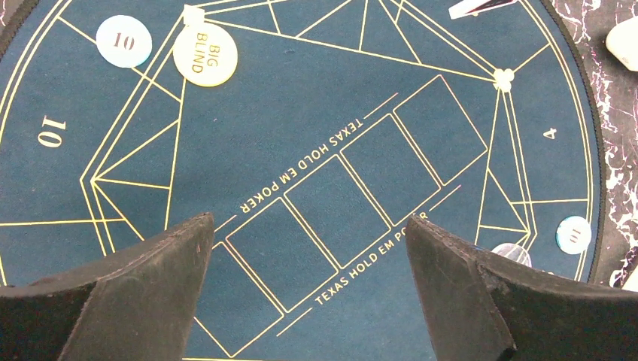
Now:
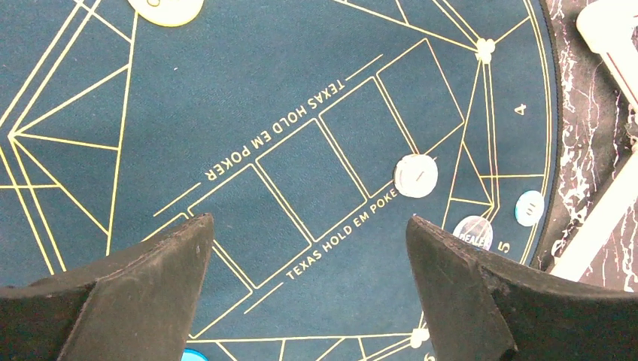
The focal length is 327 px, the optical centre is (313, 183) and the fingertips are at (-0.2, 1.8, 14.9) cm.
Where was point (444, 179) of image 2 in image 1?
[470, 206]
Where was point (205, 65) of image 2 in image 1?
[239, 115]
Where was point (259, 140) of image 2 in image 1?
[286, 176]
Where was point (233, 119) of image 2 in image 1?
[263, 159]
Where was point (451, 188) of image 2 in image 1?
[479, 215]
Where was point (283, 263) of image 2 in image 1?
[311, 289]
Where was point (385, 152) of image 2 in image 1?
[406, 182]
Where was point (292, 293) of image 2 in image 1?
[321, 318]
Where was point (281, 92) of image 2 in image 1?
[305, 133]
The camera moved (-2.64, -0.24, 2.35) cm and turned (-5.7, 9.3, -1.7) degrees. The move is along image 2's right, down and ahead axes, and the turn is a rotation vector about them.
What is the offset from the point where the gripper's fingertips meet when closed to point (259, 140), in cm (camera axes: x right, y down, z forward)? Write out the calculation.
Match in image 1: (286, 176)
Lens distortion: small
Corrected for the turn = (286, 176) rotated by (5.7, -9.3, 1.7) degrees = (232, 141)
Disparity in x = 232 − 259 = -27 px
Pixels from centre = 232 − 313 = -81 px
Depth = (focal length × move right − pixels from centre × move ahead) / disparity = (327 × (-2.64) − (-81) × 2.35) / (-27) = (-863.28 − (-190.35)) / (-27) = -672.93 / (-27) = 24.9 cm
Right of the camera = (x − centre x) × depth / focal length = (259 − 313) × 24.9 / 327 = -4.1 cm
Down from the camera = (y − centre y) × depth / focal length = (140 − 183) × 24.9 / 327 = -3.3 cm
Offset = (right, down, depth) − fingertips = (-4.1, -3.3, 24.9) − (-0.2, 1.8, 14.9) = (-3.9, -5.1, 10.0) cm
Would closing now pinch that exact spot? no
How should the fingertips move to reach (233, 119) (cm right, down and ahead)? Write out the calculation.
Match in image 1: (263, 159)
Lens distortion: small
Corrected for the turn = (263, 159) rotated by (5.7, -9.3, 1.7) degrees = (207, 122)
Disparity in x = 207 − 233 = -26 px
Pixels from centre = 207 − 313 = -106 px
Depth = (focal length × move right − pixels from centre × move ahead) / disparity = (327 × (-2.64) − (-106) × 2.35) / (-26) = (-863.28 − (-249.1)) / (-26) = -614.18 / (-26) = 23.6 cm
Right of the camera = (x − centre x) × depth / focal length = (233 − 313) × 23.6 / 327 = -5.8 cm
Down from the camera = (y − centre y) × depth / focal length = (119 − 183) × 23.6 / 327 = -4.6 cm
Offset = (right, down, depth) − fingertips = (-5.8, -4.6, 23.6) − (-0.2, 1.8, 14.9) = (-5.6, -6.4, 8.7) cm
Would closing now pinch that exact spot? no
